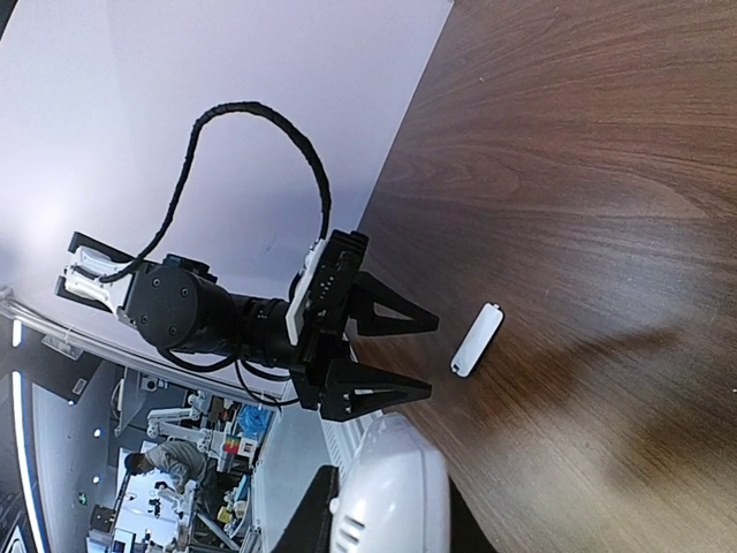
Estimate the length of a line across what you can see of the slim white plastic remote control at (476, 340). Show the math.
True span ≈ 6.4 cm
Opposite edges: (457, 373), (498, 305)
Apparent span = sqrt((498 - 457)^2 + (373 - 305)^2) = 79 px
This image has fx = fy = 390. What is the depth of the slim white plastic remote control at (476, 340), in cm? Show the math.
Depth = focal length * true span / apparent span = 390 * 6.4 / 79 = 31.6 cm
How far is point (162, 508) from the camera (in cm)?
286.6
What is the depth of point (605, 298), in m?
0.20
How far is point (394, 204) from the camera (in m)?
0.59
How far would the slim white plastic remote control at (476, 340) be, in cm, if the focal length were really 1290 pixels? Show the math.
Depth = focal length * true span / apparent span = 1290 * 6.4 / 79 = 104.5 cm
